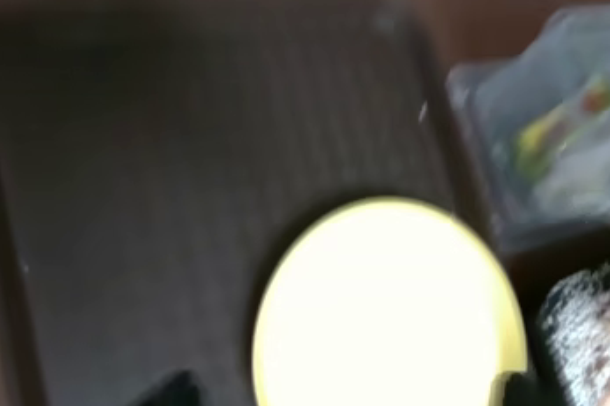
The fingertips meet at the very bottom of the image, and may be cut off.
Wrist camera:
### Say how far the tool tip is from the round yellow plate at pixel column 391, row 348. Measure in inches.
about 10.7 inches

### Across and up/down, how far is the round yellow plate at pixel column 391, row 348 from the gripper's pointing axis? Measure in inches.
right by 1.2 inches; down by 6.6 inches

